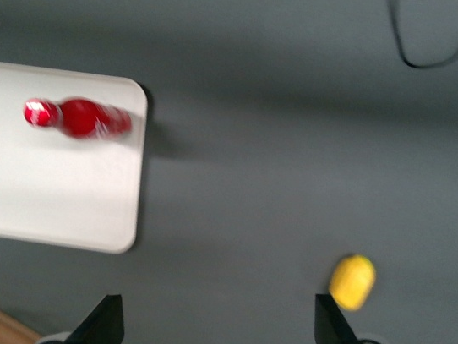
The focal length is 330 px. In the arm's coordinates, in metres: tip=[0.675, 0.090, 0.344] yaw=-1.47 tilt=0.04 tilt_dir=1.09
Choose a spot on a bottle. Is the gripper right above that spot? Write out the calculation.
Bottle: pixel (79, 117)
Going straight down, the gripper lands at: (237, 198)
Gap right in the picture ≈ -0.171 m
Gap up in the picture ≈ 0.113 m
Picture right, in the arm's axes = (cos(yaw), sin(yaw)) = (cos(-1.47), sin(-1.47)) = (0.101, -0.995)
Picture up, in the arm's axes = (-sin(yaw), cos(yaw)) = (0.995, 0.101)
Move = gap right · picture right + gap up · picture up = -0.171 · (0.101, -0.995) + 0.113 · (0.995, 0.101) = (0.095, 0.182) m
New position = tip + move = (0.675, 0.090) + (0.095, 0.182) = (0.770, 0.272) m
Length of the move = √(0.095² + 0.182²) = 0.205 m
Lined up (within 0.02 m)? 0.205 ≥ 0.02, so no
